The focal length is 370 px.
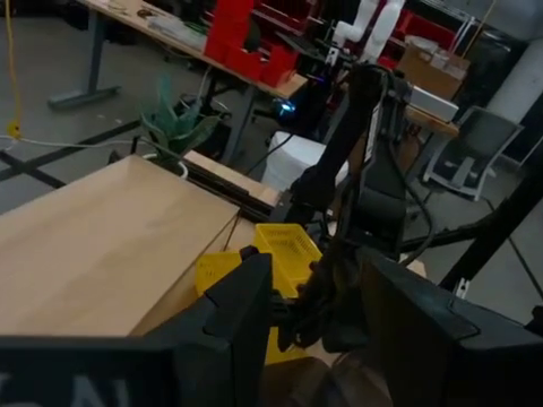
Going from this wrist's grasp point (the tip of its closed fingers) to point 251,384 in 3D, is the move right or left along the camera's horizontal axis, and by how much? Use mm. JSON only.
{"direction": "left", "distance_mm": 20}

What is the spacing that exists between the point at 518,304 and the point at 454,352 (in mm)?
3460

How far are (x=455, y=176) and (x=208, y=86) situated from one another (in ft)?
7.03

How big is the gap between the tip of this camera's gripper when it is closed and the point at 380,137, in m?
0.35

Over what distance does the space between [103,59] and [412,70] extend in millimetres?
2896

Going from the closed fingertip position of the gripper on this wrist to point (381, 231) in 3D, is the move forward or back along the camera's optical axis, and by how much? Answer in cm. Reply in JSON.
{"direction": "forward", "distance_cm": 28.5}

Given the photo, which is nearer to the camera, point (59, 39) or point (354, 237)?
point (354, 237)

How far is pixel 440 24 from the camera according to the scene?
4.18 m

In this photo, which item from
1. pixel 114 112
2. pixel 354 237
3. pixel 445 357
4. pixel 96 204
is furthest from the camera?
pixel 114 112

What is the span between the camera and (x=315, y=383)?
491 mm

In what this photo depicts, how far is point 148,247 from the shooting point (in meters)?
0.45

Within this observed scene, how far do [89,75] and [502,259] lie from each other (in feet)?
12.82

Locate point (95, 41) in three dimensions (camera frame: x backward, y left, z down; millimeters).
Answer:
(-2710, 1272, -1177)

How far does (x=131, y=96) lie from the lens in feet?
10.47

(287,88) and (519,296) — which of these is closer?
(287,88)

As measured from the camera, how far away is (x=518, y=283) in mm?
3089

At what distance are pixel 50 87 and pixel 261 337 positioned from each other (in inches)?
130.75

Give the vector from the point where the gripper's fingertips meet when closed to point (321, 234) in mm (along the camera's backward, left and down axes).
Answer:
(-722, -100, 51)

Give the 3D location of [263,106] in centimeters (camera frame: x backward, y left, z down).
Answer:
(-357.6, 7.8, -93.9)

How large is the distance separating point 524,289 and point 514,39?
2935 millimetres

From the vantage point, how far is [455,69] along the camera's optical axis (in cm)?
227.6

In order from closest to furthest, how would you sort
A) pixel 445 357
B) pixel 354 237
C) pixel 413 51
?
pixel 445 357 → pixel 354 237 → pixel 413 51

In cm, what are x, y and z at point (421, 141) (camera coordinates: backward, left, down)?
(-265.2, -110.9, -45.6)

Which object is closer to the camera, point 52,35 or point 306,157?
point 306,157

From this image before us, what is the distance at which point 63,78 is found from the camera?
3.01 meters

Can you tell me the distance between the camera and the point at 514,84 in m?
4.16

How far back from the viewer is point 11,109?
8.003 ft
